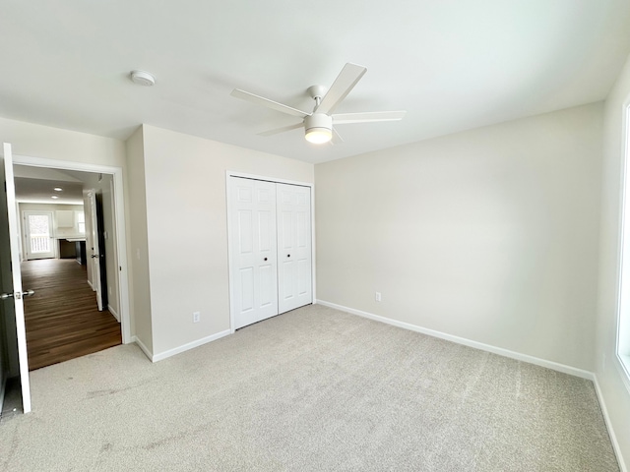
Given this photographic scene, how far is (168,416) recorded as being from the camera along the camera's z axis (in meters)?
1.87

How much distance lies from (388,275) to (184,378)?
2601 millimetres

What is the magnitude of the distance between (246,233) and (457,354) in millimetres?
2855

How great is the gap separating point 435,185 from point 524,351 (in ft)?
6.34

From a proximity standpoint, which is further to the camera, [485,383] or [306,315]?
[306,315]

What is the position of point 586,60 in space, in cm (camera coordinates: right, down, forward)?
(168, -109, 159)

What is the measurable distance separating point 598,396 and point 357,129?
3.03 metres

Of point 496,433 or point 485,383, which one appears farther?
point 485,383

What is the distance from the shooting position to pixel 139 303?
288 centimetres

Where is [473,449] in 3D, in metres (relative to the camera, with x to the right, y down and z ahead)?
(0.98, 1.32, 1.58)

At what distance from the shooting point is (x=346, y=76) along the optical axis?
131 centimetres

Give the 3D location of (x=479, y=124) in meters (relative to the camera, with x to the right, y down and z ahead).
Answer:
(1.69, -1.14, 2.63)

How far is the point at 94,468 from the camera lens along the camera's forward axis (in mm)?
1471

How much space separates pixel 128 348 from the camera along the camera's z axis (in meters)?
2.89

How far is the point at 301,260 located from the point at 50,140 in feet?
10.6

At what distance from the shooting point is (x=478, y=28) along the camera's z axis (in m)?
1.32

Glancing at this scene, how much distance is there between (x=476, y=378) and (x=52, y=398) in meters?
3.56

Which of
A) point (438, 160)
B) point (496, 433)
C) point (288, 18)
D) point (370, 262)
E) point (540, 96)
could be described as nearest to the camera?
point (288, 18)

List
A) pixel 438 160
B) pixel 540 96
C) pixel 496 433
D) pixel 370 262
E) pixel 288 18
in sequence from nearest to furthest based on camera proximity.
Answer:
pixel 288 18 → pixel 496 433 → pixel 540 96 → pixel 438 160 → pixel 370 262

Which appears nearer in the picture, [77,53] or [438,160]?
[77,53]

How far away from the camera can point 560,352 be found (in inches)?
93.1

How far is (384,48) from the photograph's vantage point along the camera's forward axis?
1473mm

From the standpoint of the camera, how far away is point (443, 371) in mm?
2412
